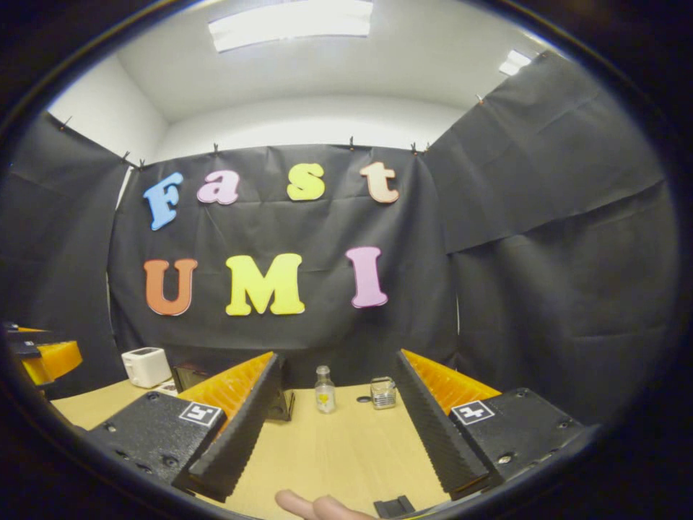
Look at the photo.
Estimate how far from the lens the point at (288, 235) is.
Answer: 106.6 centimeters.
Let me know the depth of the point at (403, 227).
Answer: Approximately 114.1 centimeters.
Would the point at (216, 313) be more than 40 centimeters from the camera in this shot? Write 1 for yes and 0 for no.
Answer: 1
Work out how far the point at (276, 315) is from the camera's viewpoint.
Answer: 95.5 centimeters, roughly.
